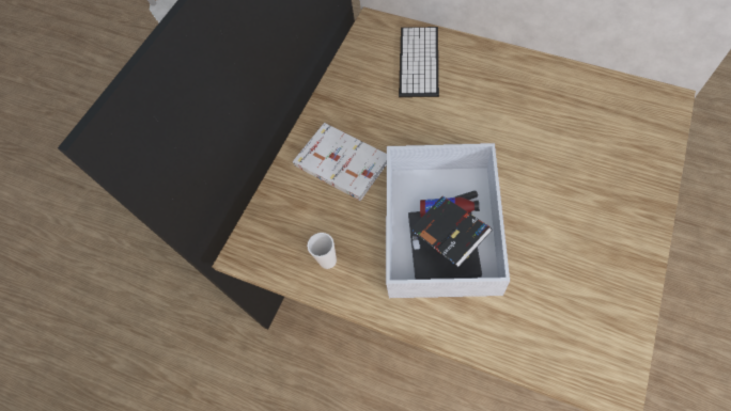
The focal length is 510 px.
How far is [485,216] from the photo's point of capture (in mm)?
1423

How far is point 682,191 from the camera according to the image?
222.3 cm

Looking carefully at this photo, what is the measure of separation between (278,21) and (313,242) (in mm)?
640

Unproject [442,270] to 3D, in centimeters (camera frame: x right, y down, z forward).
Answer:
(20.5, 17.2, 133.1)

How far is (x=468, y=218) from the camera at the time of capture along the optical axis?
1.265 metres

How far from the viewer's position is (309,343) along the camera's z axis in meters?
2.092

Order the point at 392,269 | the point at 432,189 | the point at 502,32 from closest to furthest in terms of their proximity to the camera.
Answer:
the point at 392,269
the point at 432,189
the point at 502,32

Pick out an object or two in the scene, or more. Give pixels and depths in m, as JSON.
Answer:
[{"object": "cup", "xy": [321, 248], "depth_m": 1.387}, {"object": "keyboard", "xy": [419, 62], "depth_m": 1.691}, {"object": "book", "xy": [341, 161], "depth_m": 1.530}]

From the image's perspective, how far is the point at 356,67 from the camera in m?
1.724

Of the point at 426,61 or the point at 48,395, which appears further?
the point at 48,395

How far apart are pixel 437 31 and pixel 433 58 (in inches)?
4.94

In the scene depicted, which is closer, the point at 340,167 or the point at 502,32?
the point at 340,167

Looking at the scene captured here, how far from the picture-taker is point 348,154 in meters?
1.540

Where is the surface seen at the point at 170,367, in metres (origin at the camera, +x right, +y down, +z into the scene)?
(-0.778, 0.652, 2.108)

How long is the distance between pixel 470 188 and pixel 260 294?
3.054 feet

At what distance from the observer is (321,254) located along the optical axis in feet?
4.622

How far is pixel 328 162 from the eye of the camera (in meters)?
1.533

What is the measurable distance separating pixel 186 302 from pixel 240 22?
1.344m
